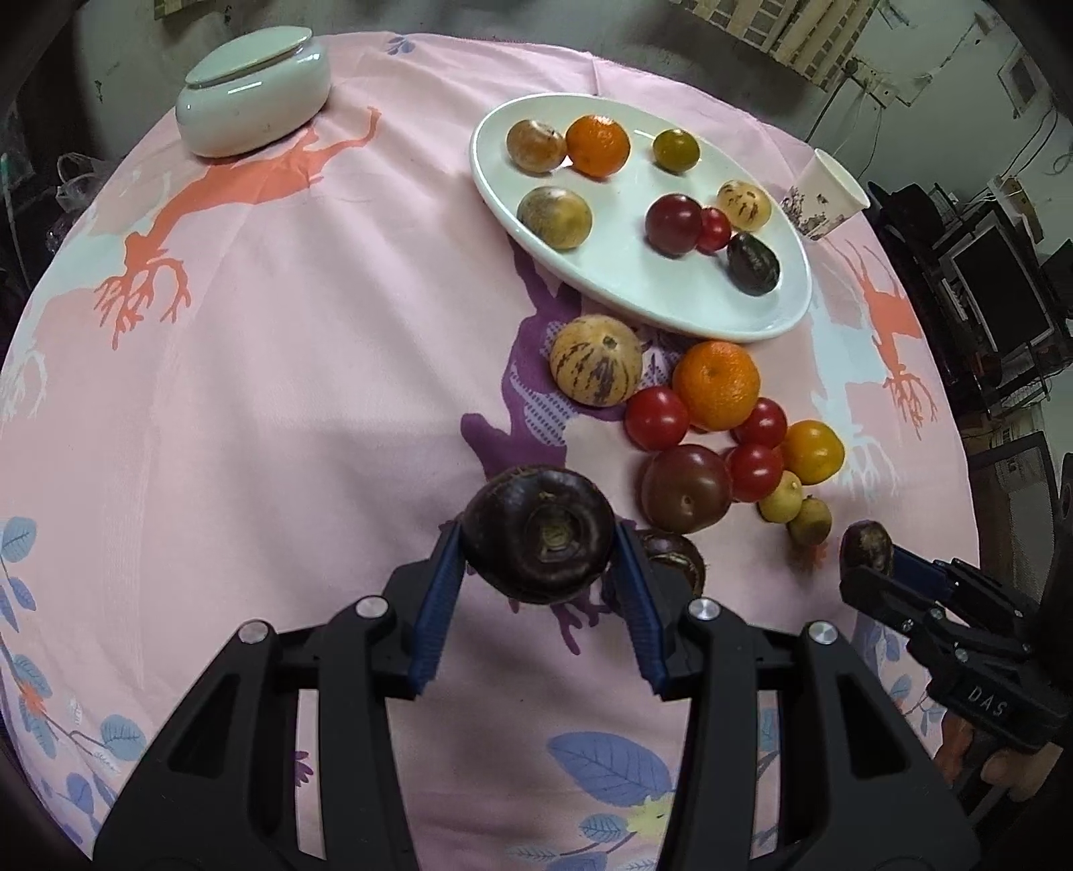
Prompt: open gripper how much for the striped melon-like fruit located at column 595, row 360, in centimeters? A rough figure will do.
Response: 4 centimeters

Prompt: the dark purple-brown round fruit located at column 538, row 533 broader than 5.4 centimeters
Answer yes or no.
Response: no

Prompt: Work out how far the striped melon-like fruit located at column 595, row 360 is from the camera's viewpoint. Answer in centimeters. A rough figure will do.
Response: 17 centimeters

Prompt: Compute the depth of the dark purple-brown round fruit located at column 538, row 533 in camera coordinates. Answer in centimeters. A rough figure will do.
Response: 11 centimeters

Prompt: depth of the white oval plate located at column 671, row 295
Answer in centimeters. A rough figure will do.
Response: 23 centimeters

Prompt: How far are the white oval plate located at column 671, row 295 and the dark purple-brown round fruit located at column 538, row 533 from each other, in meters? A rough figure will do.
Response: 0.18 meters

